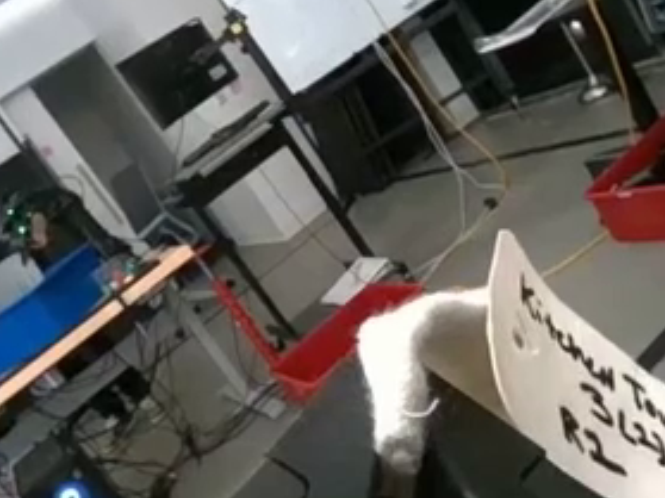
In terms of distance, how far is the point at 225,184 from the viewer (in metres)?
3.470

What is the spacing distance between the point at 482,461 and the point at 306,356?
296.4 centimetres

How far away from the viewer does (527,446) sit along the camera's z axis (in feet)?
0.251

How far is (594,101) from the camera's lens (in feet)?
15.039

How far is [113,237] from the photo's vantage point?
3.388 meters

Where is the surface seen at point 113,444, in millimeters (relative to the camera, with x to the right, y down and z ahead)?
(-1025, 911, 3527)

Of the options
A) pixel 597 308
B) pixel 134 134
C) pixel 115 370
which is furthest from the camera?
pixel 134 134

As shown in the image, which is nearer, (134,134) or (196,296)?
(196,296)

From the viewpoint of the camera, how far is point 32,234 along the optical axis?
10.857ft

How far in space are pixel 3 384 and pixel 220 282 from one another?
0.971 meters

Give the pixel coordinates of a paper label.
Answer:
(611,401)

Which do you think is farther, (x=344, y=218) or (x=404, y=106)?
(x=404, y=106)

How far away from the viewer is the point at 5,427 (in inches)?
118.41

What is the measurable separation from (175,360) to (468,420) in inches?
154.70

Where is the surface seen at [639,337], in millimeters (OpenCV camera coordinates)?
(892, 257, 2277)

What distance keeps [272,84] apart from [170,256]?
103.7cm

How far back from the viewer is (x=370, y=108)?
17.561 feet

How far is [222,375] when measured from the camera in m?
3.698
